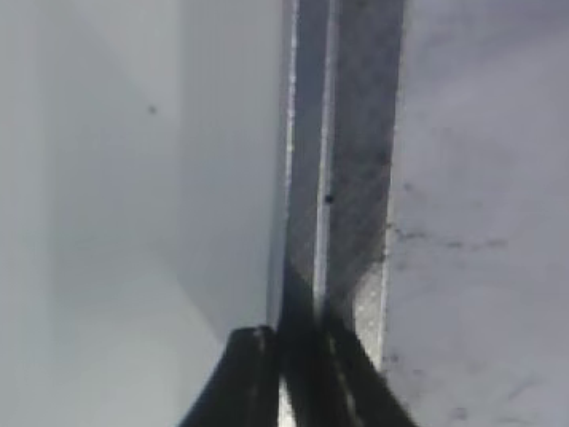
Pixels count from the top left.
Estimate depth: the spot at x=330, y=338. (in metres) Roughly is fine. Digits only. 0.11
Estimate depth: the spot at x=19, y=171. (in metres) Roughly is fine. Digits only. 0.12
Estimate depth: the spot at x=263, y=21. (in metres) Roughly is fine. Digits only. 0.11
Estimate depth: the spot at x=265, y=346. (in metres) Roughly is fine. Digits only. 0.11
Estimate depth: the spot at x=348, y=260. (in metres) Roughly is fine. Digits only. 0.12
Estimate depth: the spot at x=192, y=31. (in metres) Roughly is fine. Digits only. 0.11
